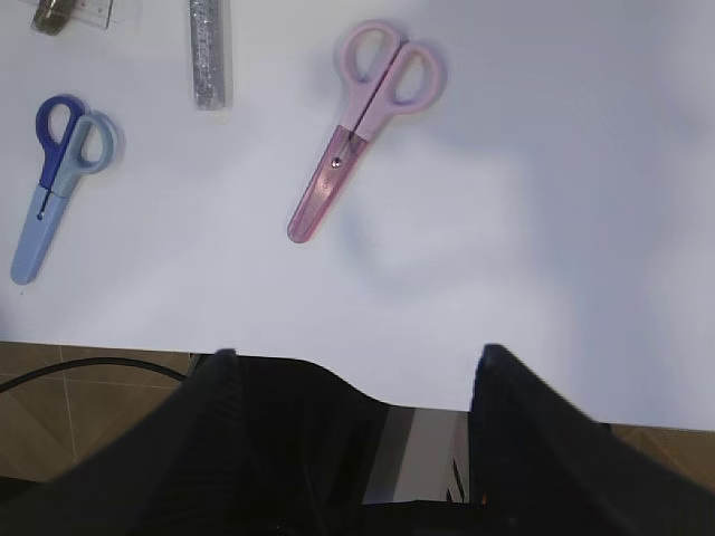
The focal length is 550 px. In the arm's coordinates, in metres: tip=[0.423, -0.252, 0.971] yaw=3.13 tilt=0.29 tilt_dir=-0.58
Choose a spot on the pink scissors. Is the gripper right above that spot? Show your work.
Pink scissors: pixel (363, 124)
Where the gripper would land: (429, 207)
Offset right in the image ≈ -0.035 m
Offset up in the image ≈ 0.043 m
Image right, in the arm's axes = (cos(yaw), sin(yaw)) = (cos(3.13), sin(3.13)) = (-1.000, 0.012)
Image up, in the arm's axes = (-sin(yaw), cos(yaw)) = (-0.012, -1.000)
Move = offset right × image right + offset up × image up = -0.035 × (-1.000, 0.012) + 0.043 × (-0.012, -1.000) = (0.034, -0.043) m
New position = tip + move = (0.423, -0.252) + (0.034, -0.043) = (0.457, -0.295) m
Length of the move = √(0.034² + (-0.043)²) = 0.055 m
Lined up (within 0.02 m)? 0.055 ≥ 0.02, so no
